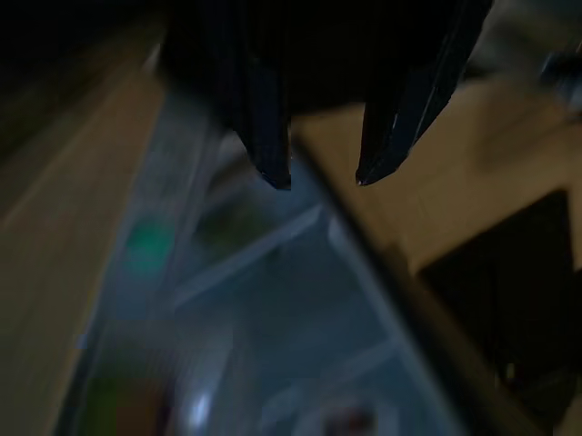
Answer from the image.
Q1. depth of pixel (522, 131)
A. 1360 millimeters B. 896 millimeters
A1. B. 896 millimeters

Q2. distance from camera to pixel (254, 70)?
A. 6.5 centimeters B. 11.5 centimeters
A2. A. 6.5 centimeters

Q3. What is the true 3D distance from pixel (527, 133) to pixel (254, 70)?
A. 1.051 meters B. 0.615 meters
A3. A. 1.051 meters

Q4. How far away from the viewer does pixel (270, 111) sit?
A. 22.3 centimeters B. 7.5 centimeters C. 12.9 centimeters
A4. B. 7.5 centimeters

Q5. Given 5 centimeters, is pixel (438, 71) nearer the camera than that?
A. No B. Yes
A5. A. No

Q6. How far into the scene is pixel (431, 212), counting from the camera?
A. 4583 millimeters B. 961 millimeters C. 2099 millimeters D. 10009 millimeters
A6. B. 961 millimeters

